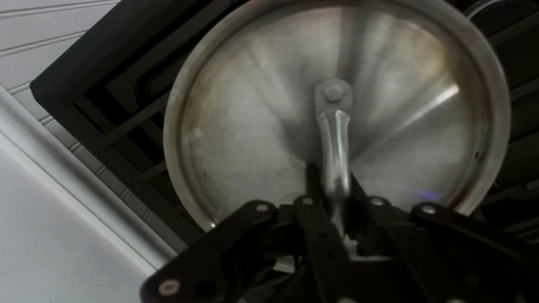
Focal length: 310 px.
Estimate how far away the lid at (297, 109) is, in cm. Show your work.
True size ≈ 17.3 cm
Edge pixels: (165, 118), (508, 97)
Apparent size = √((508 - 165)² + (118 - 97)²) = 344 px
Depth = focal length × true size / apparent size = 310 × 17.3 / 344 = 15.6 cm
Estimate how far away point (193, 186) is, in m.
0.19
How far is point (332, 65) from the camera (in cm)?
15.0
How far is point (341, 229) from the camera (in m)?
0.14
